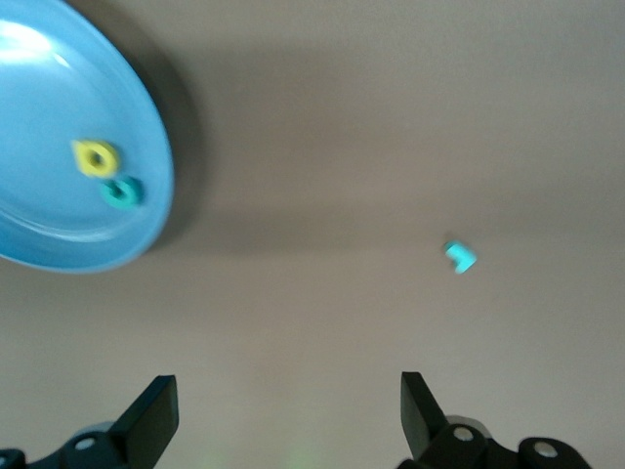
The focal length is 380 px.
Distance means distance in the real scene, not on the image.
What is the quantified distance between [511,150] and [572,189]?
0.185ft

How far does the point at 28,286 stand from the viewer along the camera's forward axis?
0.334 metres

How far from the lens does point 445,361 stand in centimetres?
36.0

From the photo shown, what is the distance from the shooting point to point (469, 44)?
0.220 metres

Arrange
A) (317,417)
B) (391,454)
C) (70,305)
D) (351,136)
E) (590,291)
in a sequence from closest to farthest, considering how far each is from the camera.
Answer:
(351,136) < (590,291) < (70,305) < (317,417) < (391,454)

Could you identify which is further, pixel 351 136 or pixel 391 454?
pixel 391 454

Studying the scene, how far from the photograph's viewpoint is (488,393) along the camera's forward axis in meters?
0.382

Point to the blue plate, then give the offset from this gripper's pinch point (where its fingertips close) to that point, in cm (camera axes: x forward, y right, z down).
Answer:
(58, 117), offset (8.7, -16.3, -14.3)

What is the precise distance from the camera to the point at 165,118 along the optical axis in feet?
0.824

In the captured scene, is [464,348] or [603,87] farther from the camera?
[464,348]

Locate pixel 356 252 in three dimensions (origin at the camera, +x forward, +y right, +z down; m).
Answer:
(0.300, 0.033, 0.011)

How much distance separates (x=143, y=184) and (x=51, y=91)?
7.9cm

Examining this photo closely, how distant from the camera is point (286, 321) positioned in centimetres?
34.3

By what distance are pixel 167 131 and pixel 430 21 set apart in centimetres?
17.9

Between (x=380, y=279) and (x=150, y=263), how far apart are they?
0.628ft

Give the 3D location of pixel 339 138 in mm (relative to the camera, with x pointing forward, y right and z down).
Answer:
(253, 16, -67)

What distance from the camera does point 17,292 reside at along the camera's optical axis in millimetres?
339

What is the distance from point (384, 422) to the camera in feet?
1.361
